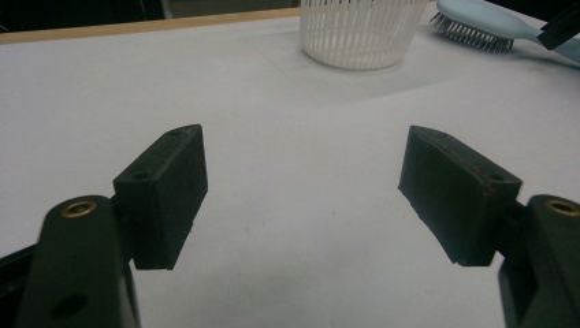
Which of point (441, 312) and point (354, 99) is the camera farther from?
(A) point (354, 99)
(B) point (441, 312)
(A)
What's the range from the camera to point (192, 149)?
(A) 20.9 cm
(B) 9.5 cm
(B)
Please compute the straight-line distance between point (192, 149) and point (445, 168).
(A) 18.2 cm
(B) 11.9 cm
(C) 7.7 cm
(C)
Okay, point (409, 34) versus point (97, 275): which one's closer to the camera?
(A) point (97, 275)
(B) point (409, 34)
(A)
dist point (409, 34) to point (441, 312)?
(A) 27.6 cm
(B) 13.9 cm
(A)
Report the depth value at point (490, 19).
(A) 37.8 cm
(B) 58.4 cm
(A)
